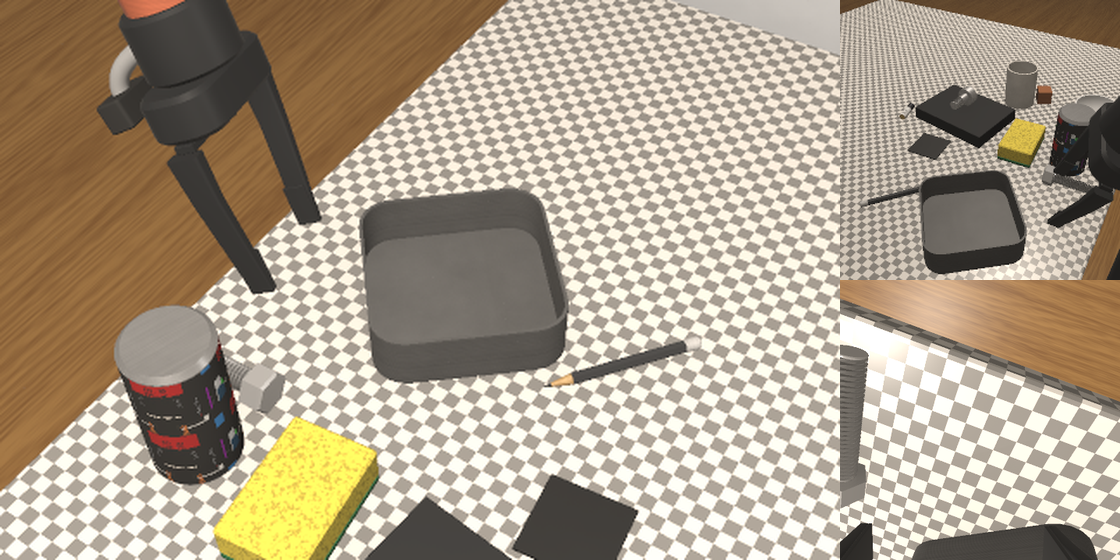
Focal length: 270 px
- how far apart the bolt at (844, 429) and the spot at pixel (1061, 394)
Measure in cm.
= 12.7
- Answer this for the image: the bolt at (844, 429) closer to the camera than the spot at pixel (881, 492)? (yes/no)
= yes
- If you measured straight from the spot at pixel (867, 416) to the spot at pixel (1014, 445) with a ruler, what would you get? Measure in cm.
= 9.9
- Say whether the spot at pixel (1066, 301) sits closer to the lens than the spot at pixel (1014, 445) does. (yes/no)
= no
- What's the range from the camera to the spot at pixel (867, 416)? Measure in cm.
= 17.5
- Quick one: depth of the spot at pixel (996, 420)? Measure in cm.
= 16.6
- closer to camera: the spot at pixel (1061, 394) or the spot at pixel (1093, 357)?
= spot at pixel (1061, 394)
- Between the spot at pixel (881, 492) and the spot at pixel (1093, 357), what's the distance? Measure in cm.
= 83.5
